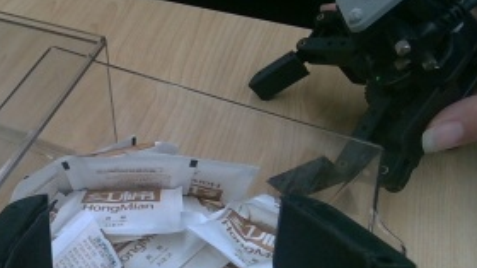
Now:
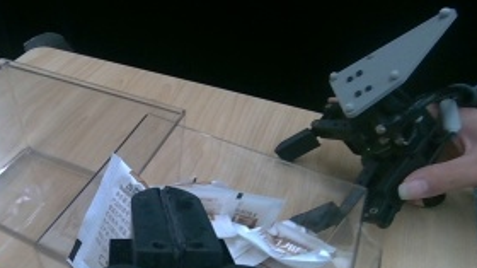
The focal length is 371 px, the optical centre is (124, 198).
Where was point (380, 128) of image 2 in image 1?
[403, 46]
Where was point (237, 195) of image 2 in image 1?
[190, 163]
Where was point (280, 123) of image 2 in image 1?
[256, 47]
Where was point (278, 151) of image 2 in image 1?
[253, 85]
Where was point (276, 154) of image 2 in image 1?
[251, 90]
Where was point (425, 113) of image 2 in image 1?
[468, 18]
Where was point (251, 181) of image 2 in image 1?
[215, 137]
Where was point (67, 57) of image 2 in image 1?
out of view
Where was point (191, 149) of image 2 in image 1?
[124, 96]
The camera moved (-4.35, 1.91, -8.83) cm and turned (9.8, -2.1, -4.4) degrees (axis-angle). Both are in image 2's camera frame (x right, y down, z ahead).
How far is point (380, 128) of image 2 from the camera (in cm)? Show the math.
Same point in image 1: (403, 46)
Lens distortion: small
Without the rotation = (403, 46) rotated by (-9.8, 2.1, 4.4) degrees = (419, 134)
Shift in x = 419 - 380 = 39 px
Pixels from centre = 419 - 124 = 295 px
Depth = (focal length * move right - pixels from centre * move ahead) / shift = (371 * (-4.35) - 295 * (-8.83)) / 39 = (-1613.85 - (-2604.85)) / 39 = 991 / 39 = 25.4 cm
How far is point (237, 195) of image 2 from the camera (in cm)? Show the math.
Same point in image 1: (190, 163)
Lens distortion: small
Without the rotation = (190, 163) rotated by (-9.8, 2.1, 4.4) degrees = (204, 232)
Shift in y = 232 - 195 = 37 px
Pixels from centre = 232 - 198 = 34 px
Depth = (focal length * move down - pixels from centre * move ahead) / shift = (371 * 1.91 - 34 * (-8.83)) / 37 = (708.61 - (-300.22)) / 37 = 1008.83 / 37 = 27.3 cm
